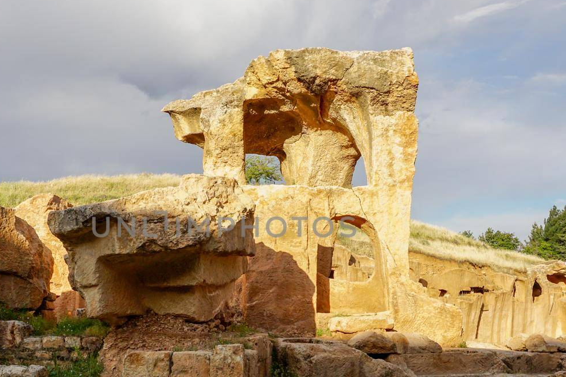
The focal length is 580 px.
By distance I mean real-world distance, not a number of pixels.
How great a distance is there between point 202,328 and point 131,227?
1.51 metres

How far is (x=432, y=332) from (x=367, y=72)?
16.4ft

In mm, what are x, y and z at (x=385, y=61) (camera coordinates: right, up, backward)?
(1932, 2441, -11593)

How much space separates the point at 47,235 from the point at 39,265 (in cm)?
121

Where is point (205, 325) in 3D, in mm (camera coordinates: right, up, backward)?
(-867, -1532, -6349)

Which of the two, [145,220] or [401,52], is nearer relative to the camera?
[145,220]

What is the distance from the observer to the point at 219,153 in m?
12.2

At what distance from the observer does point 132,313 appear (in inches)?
242

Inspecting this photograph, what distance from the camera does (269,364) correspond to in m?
6.56

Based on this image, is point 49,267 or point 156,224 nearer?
point 156,224

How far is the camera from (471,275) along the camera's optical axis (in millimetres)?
18459

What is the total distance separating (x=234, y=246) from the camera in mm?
6075

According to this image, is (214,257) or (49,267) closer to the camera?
(214,257)

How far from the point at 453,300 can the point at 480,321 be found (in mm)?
916

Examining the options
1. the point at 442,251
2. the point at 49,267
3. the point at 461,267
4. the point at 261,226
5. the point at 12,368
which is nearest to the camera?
the point at 12,368

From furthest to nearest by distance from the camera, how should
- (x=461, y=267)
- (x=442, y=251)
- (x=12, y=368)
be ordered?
(x=442, y=251), (x=461, y=267), (x=12, y=368)

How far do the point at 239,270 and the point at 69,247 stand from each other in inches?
81.3

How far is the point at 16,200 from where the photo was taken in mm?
22825

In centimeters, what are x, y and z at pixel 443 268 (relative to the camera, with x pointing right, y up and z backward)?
(578, -295, -2159)

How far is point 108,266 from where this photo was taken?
5825 mm

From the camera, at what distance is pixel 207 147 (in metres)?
12.3

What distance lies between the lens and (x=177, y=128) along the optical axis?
48.1ft

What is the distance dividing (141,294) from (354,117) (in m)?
7.19
